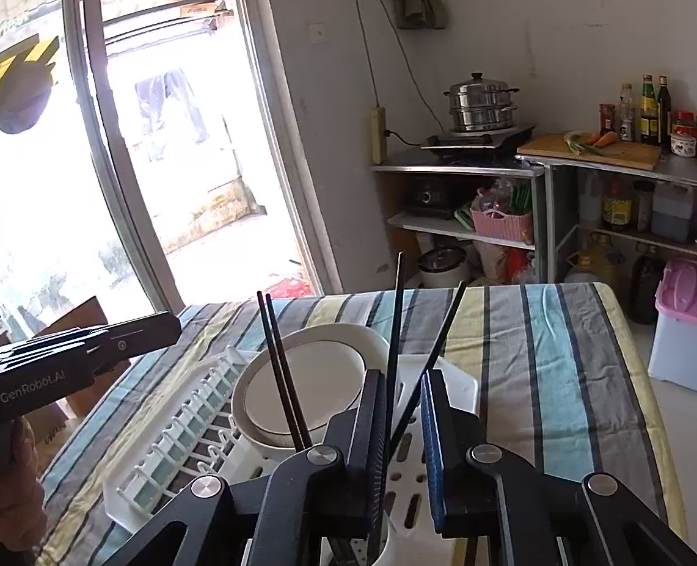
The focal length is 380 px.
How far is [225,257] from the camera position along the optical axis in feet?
10.11

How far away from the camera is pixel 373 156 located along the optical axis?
1.50 m

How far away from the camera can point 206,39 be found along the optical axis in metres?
2.58

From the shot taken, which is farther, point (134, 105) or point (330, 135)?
point (134, 105)

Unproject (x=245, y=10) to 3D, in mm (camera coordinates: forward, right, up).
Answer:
(1101, -424, 1012)

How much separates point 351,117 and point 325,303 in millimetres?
1066

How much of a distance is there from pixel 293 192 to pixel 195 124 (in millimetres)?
1804

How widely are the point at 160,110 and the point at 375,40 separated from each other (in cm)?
191.7

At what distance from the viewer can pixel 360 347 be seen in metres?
0.35

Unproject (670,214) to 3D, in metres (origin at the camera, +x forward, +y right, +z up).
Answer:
(0.930, 1.098, 0.250)

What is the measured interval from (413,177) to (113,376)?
1424 millimetres

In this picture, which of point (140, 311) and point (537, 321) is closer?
point (537, 321)

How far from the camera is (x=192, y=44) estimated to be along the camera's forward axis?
251.7 centimetres

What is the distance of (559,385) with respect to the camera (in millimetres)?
326

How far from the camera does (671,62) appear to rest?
2.507 ft

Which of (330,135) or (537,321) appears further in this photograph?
(330,135)

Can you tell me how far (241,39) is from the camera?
1.21m
